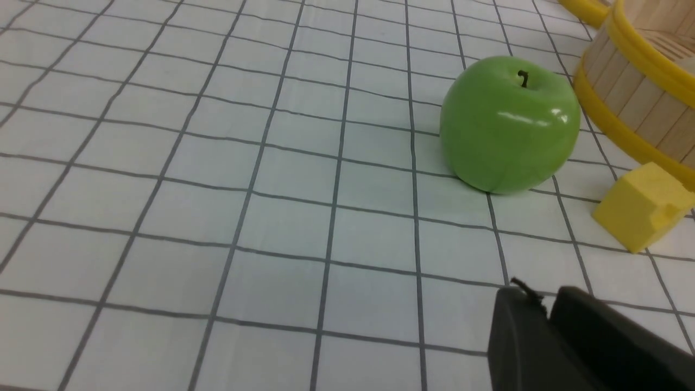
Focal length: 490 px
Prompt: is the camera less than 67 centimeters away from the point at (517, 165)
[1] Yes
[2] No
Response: 1

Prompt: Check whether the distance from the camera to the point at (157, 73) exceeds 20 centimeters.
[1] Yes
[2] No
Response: 1

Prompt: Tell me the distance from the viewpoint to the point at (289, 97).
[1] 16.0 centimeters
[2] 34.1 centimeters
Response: 2

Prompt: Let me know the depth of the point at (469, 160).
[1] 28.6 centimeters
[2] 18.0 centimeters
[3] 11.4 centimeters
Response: 1

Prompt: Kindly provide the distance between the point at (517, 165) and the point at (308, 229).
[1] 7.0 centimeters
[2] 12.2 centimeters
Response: 2

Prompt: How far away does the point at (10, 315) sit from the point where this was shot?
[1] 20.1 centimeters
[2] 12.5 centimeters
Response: 1

